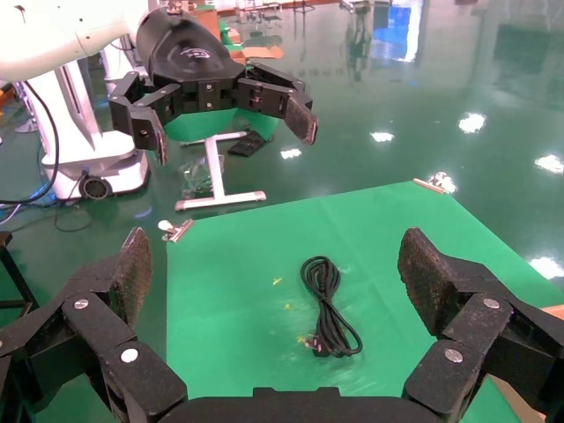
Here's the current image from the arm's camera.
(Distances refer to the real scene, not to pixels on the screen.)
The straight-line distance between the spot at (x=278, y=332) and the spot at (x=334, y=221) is 11.8 in.
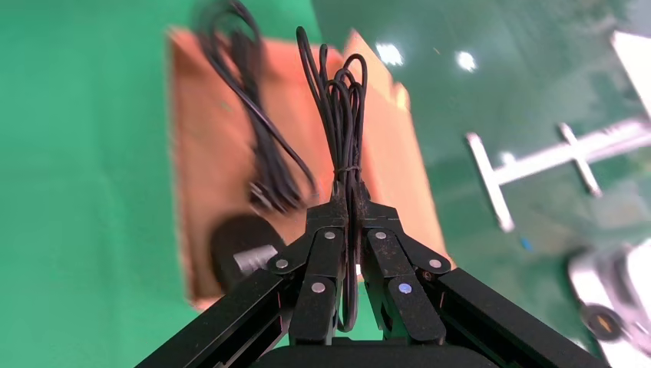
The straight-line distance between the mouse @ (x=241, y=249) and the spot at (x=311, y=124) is 7.0 in.
